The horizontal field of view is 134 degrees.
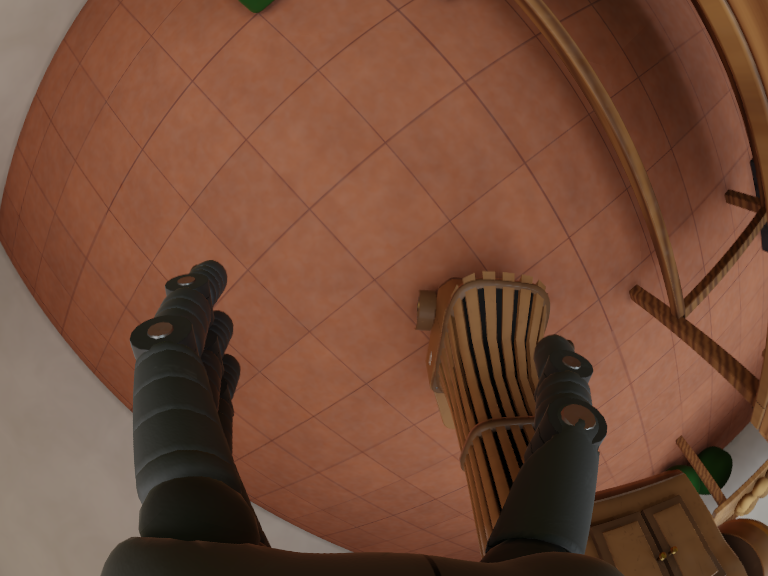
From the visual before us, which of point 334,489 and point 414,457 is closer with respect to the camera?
point 414,457

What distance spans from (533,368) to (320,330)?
2.614 ft

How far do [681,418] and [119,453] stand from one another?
3762mm

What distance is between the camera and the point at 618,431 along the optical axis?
5.113ft

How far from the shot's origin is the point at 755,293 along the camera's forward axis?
3.857ft

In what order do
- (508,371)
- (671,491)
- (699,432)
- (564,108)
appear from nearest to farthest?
(671,491), (508,371), (564,108), (699,432)

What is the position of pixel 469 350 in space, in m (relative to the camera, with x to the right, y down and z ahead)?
(0.235, 0.172, 0.871)

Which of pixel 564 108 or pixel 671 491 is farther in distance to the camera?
pixel 564 108

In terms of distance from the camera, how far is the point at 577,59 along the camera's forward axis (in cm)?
58.8

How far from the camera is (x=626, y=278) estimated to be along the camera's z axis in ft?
3.804

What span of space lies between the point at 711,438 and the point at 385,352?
134.09 inches

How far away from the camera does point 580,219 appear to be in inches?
42.12

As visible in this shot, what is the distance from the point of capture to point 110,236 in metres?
1.105

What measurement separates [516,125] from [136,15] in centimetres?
158.4

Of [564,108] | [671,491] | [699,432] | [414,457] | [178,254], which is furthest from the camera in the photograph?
[699,432]

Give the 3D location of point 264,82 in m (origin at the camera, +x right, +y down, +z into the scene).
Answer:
(-0.401, -0.689, 0.900)

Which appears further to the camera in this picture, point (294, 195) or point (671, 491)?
point (294, 195)

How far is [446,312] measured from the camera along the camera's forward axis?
0.940m

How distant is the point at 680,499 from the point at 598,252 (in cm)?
105.7

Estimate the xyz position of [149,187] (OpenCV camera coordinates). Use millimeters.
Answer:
(-933, -400, 1030)

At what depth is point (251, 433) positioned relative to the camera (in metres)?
1.528

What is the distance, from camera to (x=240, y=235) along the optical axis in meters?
1.114

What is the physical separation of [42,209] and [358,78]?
177.3cm
